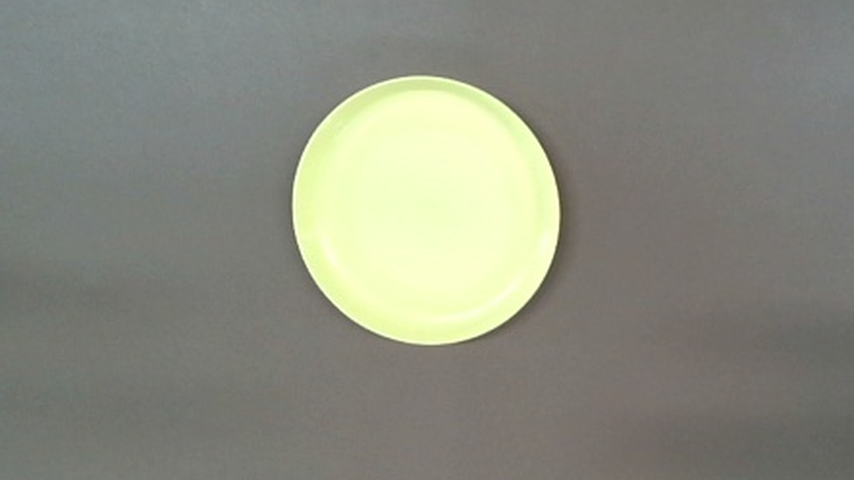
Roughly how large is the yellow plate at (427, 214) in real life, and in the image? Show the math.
True span ≈ 18.5 cm
Edges: (427, 78), (427, 344)
Span in pixels = 344 − 78 = 266 px
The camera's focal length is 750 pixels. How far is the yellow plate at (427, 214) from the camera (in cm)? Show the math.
Depth = focal length × true span / span in pixels = 750 × 18.5 / 266 = 52.2 cm
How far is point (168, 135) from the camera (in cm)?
52.6
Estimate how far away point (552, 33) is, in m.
0.51
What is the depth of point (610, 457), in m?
0.57
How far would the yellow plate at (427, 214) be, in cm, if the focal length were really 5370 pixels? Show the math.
Depth = focal length × true span / span in pixels = 5370 × 18.5 / 266 = 373.5 cm
